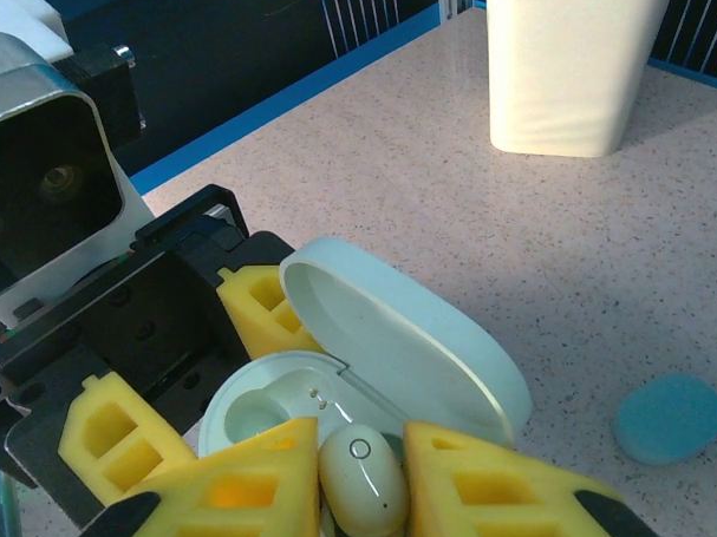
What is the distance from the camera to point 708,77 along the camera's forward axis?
476mm

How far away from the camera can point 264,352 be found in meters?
0.130

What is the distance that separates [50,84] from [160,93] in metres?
0.522

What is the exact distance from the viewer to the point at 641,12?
318mm

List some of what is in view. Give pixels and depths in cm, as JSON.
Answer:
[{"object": "open charging case", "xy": [267, 403], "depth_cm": 10.8}]

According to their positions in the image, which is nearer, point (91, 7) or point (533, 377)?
point (533, 377)

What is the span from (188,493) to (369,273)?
4.6 cm

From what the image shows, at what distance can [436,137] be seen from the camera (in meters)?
0.490

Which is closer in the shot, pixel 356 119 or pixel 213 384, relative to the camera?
pixel 213 384

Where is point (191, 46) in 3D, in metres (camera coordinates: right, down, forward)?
(-0.195, -0.260, 0.540)

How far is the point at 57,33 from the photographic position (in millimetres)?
106

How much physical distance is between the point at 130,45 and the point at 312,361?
53.1cm

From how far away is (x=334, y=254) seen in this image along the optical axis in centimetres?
9.1

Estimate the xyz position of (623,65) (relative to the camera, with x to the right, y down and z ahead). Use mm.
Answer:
(202, -155, 351)

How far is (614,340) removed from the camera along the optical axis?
0.318 meters

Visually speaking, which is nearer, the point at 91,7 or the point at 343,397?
the point at 343,397

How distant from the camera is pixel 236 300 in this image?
125 mm

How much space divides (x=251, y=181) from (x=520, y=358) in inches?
13.28
